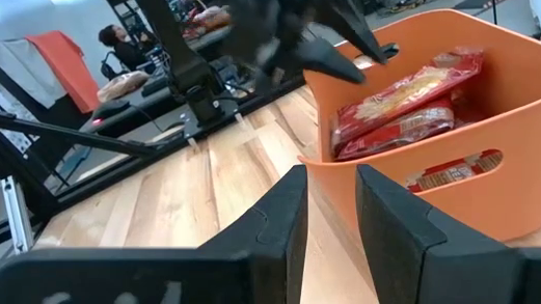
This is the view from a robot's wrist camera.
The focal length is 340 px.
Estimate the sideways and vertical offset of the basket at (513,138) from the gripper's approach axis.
11.2 cm to the right, 2.4 cm down.
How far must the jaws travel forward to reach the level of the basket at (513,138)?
8.4 cm.
